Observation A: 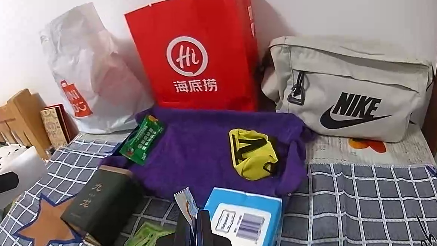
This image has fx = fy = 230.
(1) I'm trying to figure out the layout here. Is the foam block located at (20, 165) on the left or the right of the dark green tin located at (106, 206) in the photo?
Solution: left
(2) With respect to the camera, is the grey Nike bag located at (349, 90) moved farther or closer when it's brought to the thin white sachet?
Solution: closer
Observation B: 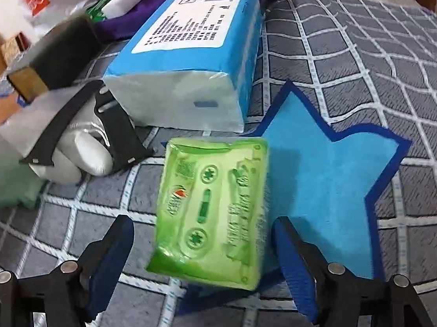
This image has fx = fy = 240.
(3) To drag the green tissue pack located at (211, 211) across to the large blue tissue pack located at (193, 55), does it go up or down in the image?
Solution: up
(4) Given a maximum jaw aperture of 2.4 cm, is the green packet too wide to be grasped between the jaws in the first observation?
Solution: yep
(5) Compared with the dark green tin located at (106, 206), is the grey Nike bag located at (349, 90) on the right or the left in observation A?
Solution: right
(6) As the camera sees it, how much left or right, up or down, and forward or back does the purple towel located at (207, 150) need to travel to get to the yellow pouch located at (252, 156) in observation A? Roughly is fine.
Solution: right: 7 cm / down: 1 cm / back: 6 cm
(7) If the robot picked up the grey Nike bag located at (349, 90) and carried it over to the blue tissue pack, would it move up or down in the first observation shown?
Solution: down
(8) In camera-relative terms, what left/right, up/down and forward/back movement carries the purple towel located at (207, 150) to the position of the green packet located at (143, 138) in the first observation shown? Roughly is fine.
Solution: left: 13 cm / up: 3 cm / forward: 4 cm
